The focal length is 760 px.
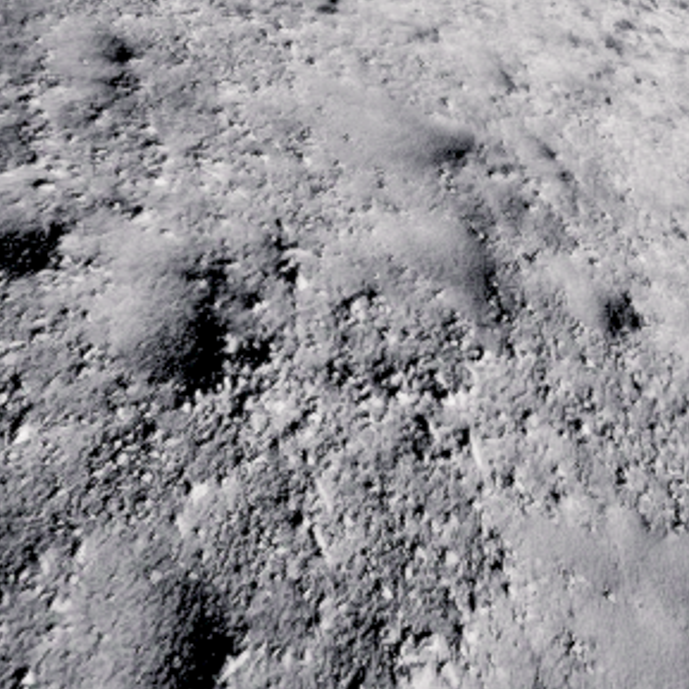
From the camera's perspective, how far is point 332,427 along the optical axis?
3748 mm

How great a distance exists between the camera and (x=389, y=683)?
301cm

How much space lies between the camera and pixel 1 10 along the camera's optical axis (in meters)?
5.08

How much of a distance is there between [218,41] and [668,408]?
436 centimetres

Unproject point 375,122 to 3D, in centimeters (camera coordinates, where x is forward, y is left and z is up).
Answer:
(614, -26, 187)

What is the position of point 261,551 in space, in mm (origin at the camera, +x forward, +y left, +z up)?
(3160, 326, -775)

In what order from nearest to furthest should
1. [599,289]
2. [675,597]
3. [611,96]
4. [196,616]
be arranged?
1. [196,616]
2. [675,597]
3. [599,289]
4. [611,96]

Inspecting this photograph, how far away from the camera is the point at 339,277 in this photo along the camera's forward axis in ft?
14.9

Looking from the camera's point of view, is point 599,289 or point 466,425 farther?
point 599,289

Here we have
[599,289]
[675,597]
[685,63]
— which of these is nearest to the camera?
[675,597]

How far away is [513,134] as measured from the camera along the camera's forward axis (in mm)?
7170

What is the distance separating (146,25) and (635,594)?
504cm

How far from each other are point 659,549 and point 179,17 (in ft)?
16.8

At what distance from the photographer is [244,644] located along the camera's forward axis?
288 cm

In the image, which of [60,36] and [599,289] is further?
[599,289]

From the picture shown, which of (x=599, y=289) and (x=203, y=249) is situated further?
(x=599, y=289)

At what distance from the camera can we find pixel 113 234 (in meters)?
4.01

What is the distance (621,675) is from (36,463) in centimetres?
253

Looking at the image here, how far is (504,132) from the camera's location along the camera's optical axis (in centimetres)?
712

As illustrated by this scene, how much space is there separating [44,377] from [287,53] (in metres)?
4.14

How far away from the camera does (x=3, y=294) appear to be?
350cm

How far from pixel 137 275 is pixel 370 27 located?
191 inches

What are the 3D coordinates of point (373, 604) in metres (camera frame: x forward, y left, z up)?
(3.21, -0.11, -0.98)
